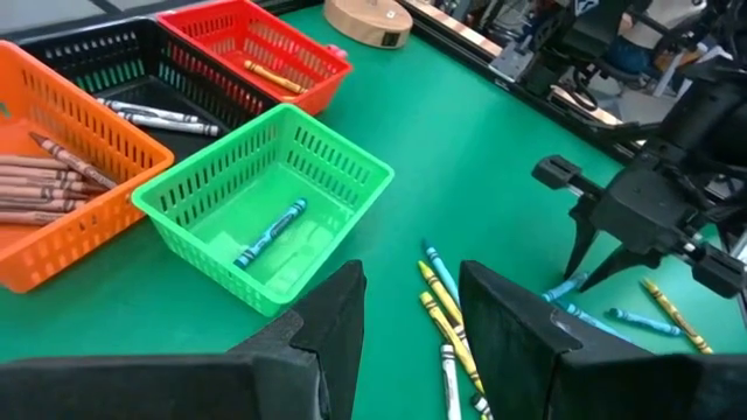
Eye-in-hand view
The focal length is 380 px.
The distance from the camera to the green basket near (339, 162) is 32cm.
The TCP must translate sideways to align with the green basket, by 4cm left.
